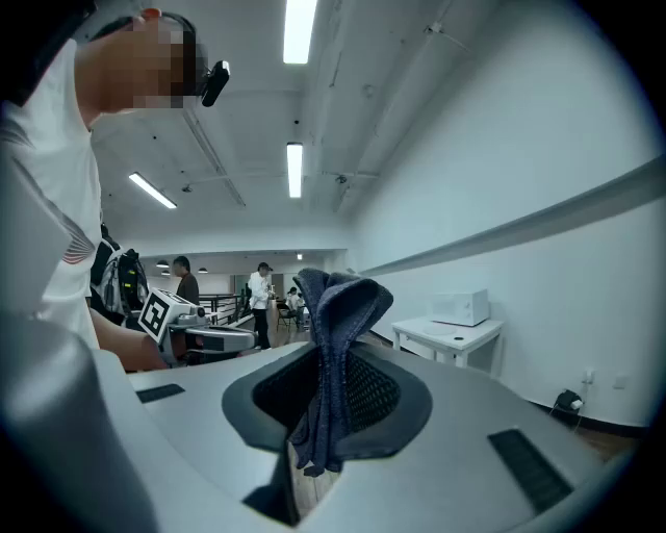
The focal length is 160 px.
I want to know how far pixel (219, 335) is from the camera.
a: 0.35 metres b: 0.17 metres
b: 0.17 metres
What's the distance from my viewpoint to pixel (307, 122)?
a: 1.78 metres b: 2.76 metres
a: 1.78 metres
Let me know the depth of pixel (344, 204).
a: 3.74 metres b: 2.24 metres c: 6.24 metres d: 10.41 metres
a: 3.74 metres
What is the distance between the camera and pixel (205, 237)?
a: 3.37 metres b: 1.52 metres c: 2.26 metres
a: 3.37 metres
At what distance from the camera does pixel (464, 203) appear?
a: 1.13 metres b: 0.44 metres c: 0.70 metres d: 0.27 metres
a: 1.13 metres
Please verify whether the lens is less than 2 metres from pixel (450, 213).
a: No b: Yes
b: Yes
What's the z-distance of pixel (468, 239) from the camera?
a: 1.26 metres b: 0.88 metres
a: 1.26 metres
